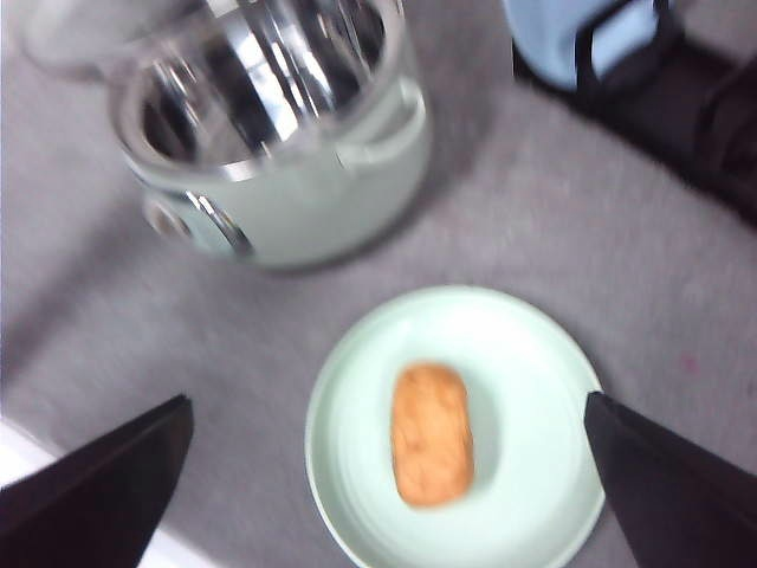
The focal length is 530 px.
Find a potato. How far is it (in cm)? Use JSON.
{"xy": [432, 440], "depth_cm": 32.2}
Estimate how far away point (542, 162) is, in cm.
47.1
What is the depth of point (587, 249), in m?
0.421
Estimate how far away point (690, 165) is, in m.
0.413
